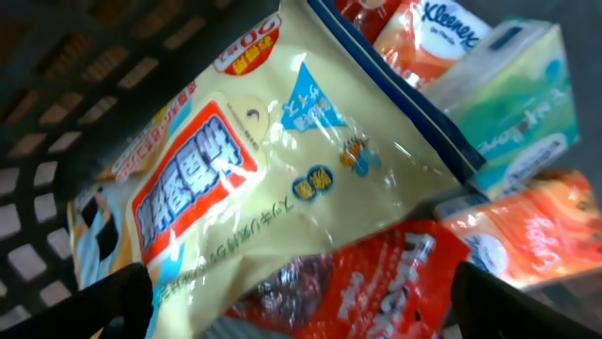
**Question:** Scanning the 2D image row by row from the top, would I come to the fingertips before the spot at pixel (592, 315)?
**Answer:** Yes.

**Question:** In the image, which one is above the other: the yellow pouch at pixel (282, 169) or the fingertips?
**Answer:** The yellow pouch at pixel (282, 169) appears above the fingertips in the image.

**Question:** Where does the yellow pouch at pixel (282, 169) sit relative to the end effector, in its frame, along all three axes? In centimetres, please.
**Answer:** Measured from the fingertips in the gripper frame, the yellow pouch at pixel (282, 169) lies 0.7 centimetres left, 1.5 centimetres up and 4.6 centimetres forward.

